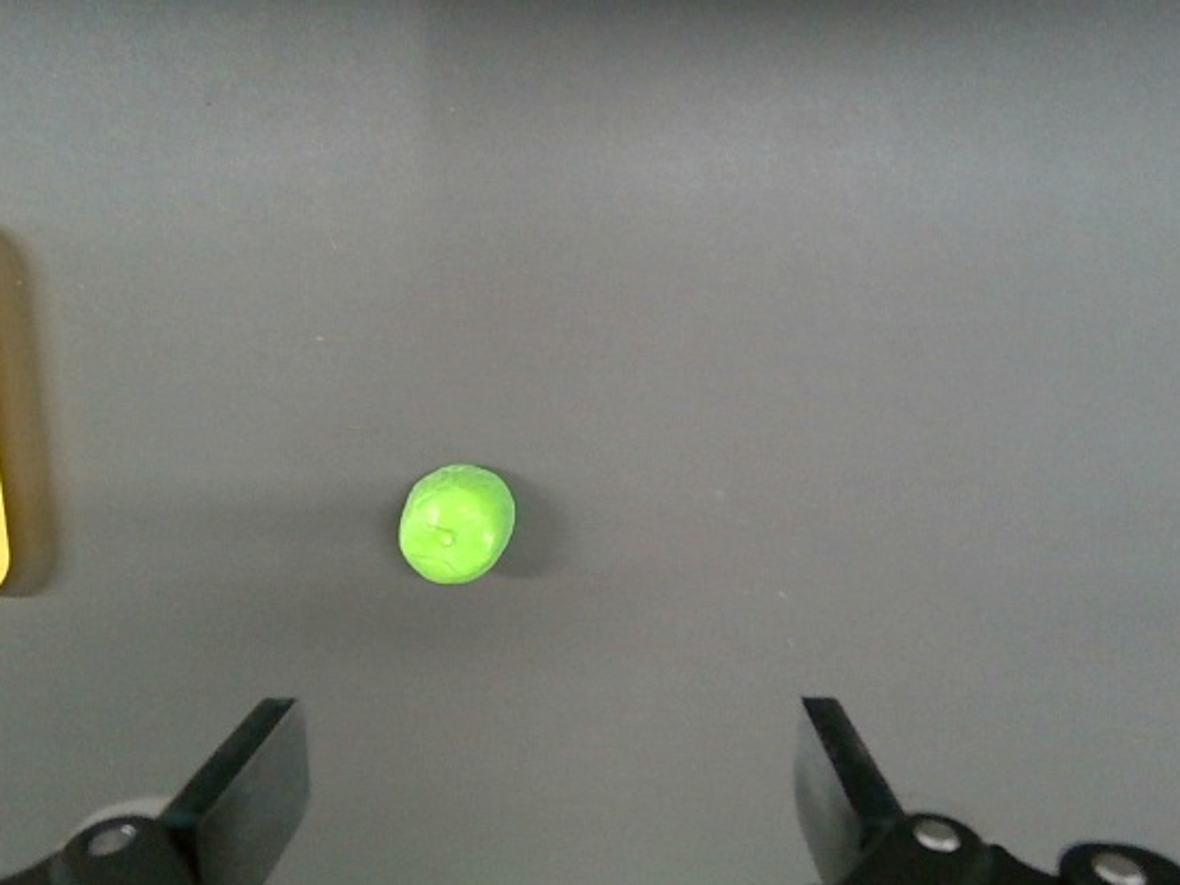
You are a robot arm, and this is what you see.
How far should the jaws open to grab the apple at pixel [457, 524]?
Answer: About 7.3 cm.
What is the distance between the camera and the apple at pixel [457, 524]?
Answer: About 51.8 cm.
